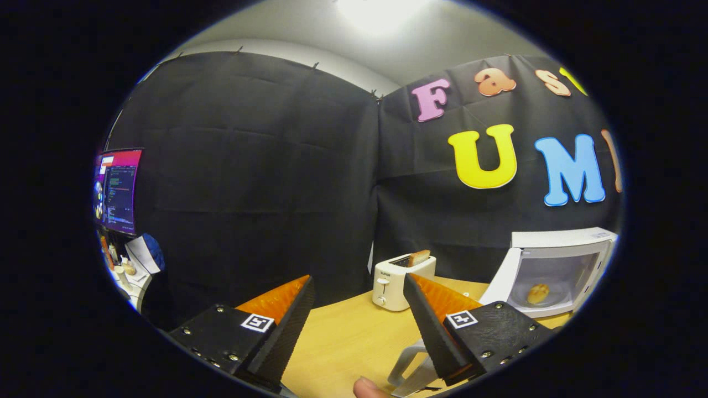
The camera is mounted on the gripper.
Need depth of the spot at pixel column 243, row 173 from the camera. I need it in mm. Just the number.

621

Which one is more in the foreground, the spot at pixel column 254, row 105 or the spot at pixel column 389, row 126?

spot at pixel column 254, row 105

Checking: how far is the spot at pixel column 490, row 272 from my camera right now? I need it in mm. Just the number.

525

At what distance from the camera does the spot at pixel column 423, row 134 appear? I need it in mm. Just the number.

856

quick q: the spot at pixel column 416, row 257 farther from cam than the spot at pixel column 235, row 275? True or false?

False

